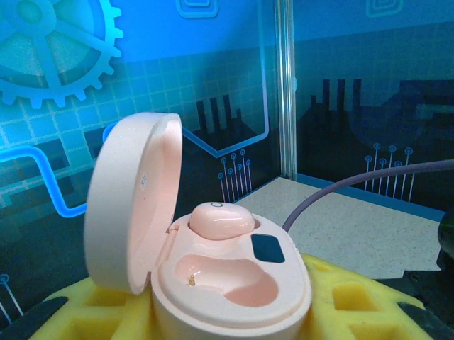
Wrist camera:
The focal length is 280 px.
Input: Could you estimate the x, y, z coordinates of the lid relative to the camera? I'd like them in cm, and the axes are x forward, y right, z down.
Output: [5.3, -1.8, 0.4]
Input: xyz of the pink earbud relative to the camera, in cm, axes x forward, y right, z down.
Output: [8.5, -0.3, 1.6]
